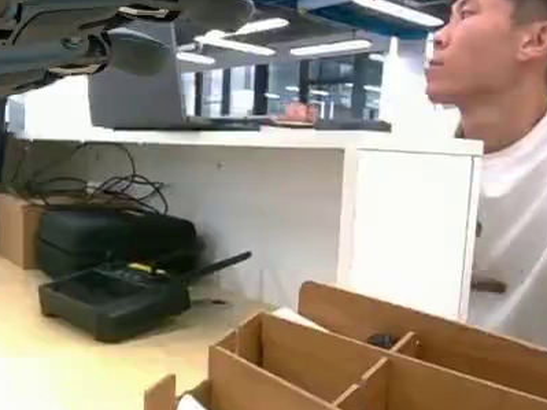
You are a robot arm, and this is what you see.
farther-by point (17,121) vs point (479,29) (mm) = 340
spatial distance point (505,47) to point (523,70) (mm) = 37
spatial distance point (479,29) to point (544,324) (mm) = 379
